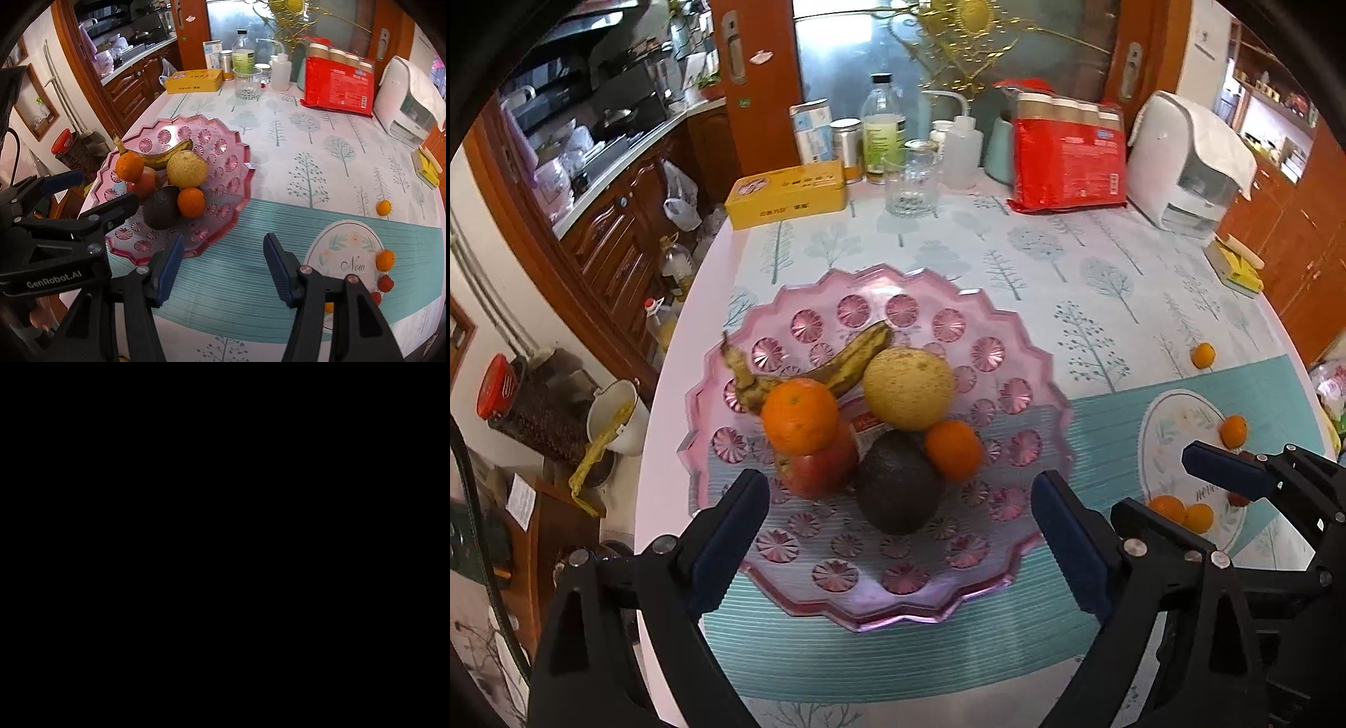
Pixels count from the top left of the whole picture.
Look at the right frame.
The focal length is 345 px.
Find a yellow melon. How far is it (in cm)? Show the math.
Location: (909, 389)
Endpoints: (865, 369), (950, 407)
Span in the image = √((950 - 865)² + (407 - 369)²) = 93 px
True span ≈ 6.5 cm
Depth = focal length × true span / span in the image = 345 × 6.5 / 93 = 24.1 cm
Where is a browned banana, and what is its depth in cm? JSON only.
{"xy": [837, 359], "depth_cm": 27.4}
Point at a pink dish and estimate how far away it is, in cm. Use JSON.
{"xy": [809, 565], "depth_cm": 19.1}
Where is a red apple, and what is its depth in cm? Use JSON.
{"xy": [820, 471], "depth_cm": 21.0}
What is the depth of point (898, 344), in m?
0.305
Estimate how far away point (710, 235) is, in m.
1.634
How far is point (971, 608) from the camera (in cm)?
21.0
